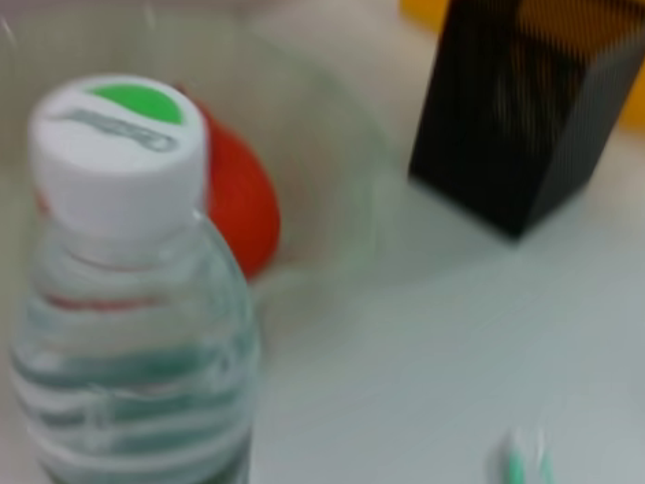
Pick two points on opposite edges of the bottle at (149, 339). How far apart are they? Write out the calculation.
Actual span ≈ 5.6 cm
Endpoints: (15, 329), (258, 348)
Span in pixels = √((258 - 15)² + (348 - 329)²) = 244 px
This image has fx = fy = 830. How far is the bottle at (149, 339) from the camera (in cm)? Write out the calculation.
Depth = focal length · actual span / span in pixels = 830 · 5.6 / 244 = 19.0 cm
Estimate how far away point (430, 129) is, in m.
0.409
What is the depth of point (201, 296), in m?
0.183
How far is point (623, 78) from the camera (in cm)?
38.3
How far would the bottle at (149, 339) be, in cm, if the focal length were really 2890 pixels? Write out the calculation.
Depth = focal length · actual span / span in pixels = 2890 · 5.6 / 244 = 66.3 cm
